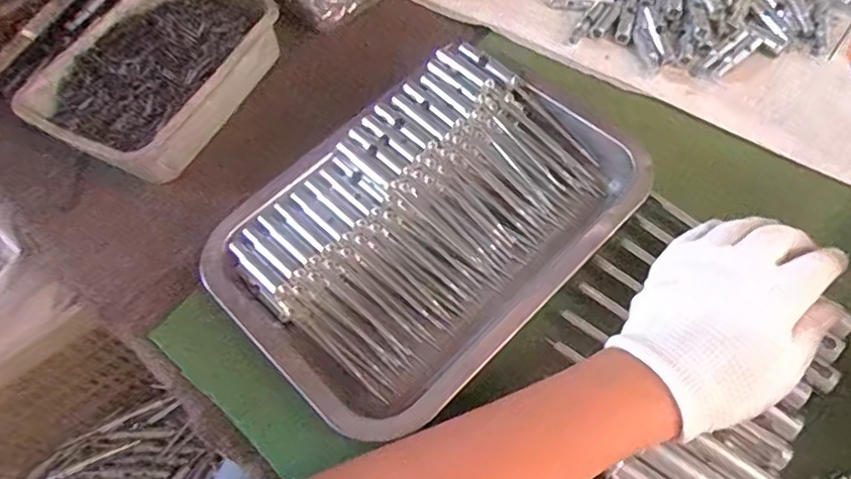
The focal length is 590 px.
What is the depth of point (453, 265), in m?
0.362
